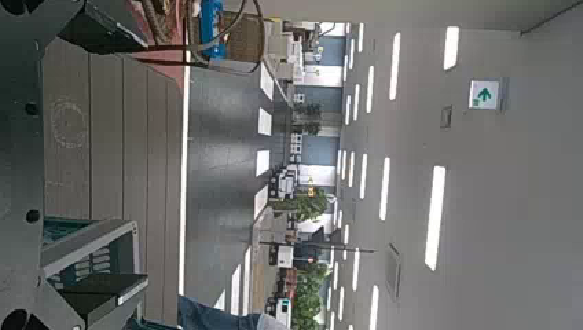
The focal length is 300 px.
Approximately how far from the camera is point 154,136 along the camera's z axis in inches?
26.14

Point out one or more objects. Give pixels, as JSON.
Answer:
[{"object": "crate", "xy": [90, 248]}]
